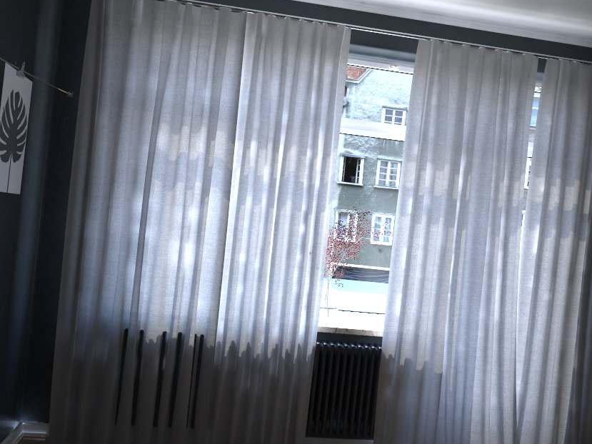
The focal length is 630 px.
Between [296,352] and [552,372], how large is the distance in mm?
1750

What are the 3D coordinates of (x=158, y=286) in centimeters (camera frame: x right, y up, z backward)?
(-84, -40, -392)

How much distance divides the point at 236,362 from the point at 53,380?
1091 millimetres

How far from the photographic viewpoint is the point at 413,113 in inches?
161

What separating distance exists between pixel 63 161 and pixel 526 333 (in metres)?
3.22

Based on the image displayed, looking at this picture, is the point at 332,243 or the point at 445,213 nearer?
the point at 445,213

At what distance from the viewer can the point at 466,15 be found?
13.8ft

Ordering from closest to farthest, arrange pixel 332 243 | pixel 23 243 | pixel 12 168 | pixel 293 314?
1. pixel 12 168
2. pixel 23 243
3. pixel 293 314
4. pixel 332 243

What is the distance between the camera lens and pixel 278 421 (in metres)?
4.03

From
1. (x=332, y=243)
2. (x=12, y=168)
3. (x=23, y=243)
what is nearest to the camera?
(x=12, y=168)

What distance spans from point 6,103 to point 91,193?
1.07 m

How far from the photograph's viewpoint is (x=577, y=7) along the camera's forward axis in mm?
3819

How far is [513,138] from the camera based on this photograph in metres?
4.17

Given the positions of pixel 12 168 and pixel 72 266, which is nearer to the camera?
pixel 12 168

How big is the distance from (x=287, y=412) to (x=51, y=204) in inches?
77.6

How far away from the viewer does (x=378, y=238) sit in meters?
4.19

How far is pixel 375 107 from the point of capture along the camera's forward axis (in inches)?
175

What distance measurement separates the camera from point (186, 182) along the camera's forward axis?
3.94 metres

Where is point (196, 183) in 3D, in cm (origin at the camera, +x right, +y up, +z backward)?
(-62, 24, -399)

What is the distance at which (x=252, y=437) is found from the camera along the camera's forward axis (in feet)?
13.2

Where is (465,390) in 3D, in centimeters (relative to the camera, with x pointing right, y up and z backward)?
(112, -110, -412)

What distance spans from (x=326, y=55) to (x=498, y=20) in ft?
4.00
